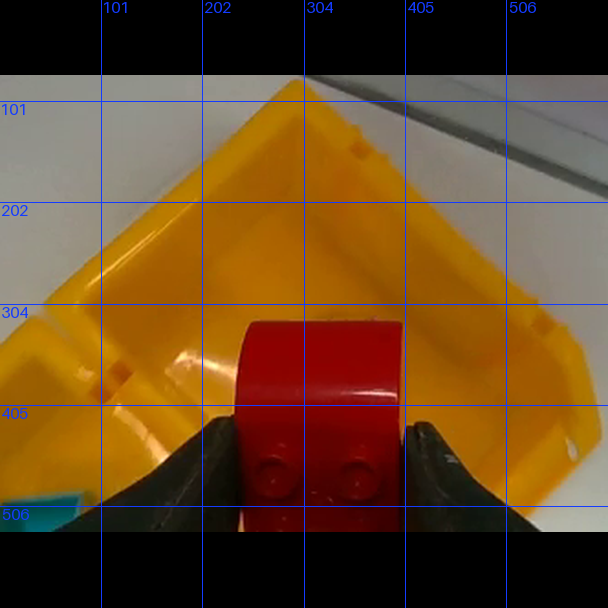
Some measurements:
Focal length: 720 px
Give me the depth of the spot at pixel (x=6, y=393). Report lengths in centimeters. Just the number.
24.2
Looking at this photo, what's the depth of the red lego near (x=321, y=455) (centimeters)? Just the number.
13.2
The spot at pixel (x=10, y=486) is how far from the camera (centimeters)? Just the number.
29.8
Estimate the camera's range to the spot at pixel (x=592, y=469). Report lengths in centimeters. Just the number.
30.8
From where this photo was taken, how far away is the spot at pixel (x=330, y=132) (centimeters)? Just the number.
25.6
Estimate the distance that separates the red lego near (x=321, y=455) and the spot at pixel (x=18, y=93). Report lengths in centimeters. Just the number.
27.6
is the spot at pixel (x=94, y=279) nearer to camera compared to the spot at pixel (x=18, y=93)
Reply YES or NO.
YES
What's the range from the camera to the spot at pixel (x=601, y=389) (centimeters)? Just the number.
31.6
